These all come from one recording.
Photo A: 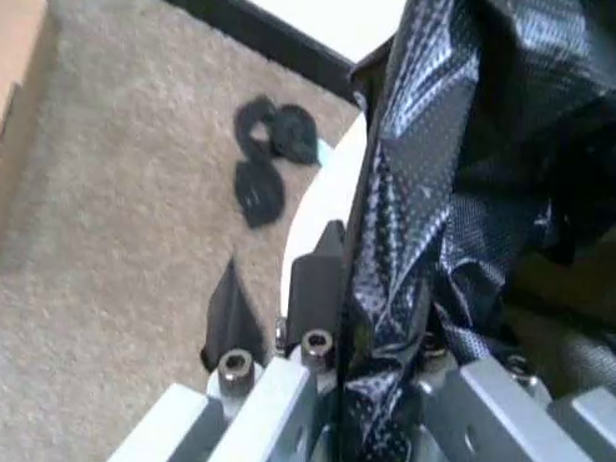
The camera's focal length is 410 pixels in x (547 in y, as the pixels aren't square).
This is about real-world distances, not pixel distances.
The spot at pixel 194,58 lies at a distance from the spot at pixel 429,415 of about eighteen inches.
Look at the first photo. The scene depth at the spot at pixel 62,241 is fifteen inches.
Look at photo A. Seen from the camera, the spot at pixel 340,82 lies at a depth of twenty-one inches.
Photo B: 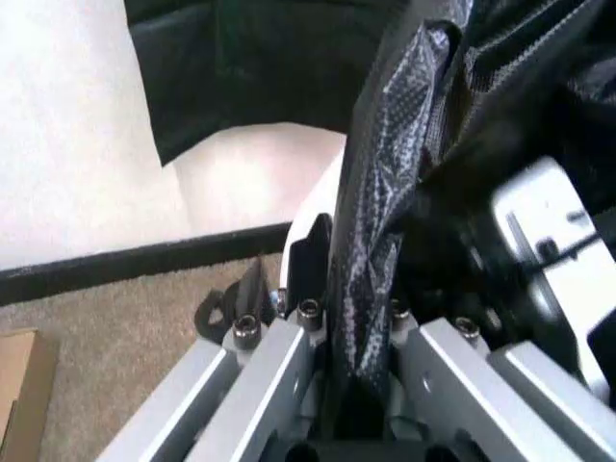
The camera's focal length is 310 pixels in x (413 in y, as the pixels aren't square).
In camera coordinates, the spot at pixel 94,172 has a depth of sixteen inches.
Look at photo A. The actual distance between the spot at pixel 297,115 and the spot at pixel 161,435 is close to nineteen inches.
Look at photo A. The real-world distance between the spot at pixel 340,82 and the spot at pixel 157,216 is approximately eleven inches.
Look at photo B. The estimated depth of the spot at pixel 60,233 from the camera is seventeen inches.
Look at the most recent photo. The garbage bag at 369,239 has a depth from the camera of three inches.
